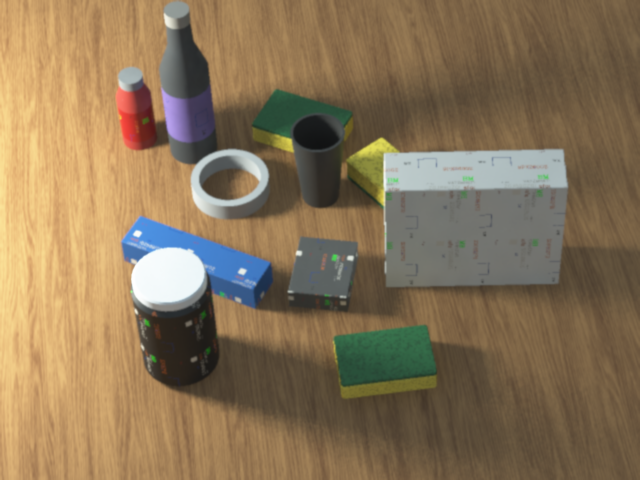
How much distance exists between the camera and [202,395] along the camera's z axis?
200.1cm

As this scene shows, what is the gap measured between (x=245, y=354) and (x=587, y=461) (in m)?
0.405

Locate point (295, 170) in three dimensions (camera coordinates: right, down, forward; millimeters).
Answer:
(-31, -87, 2225)

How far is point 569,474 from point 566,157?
0.472m

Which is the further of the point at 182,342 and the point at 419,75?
the point at 419,75

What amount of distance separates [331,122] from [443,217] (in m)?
0.216

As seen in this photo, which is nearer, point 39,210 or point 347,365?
point 347,365

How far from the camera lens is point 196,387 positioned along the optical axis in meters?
2.009

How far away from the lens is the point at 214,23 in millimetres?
2411

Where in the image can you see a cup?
[318, 157]

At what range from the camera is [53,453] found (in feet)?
6.419

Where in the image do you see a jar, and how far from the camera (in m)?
(175, 317), 1.911 m

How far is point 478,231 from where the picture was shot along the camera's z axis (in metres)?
2.019

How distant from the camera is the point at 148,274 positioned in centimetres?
192.6

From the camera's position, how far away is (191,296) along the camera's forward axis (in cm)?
190.5

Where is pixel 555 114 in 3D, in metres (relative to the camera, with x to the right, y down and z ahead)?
(0.300, -0.160, 2.273)

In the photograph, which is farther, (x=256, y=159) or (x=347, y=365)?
(x=256, y=159)

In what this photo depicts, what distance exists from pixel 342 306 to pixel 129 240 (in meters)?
0.266

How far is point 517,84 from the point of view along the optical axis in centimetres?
231.2
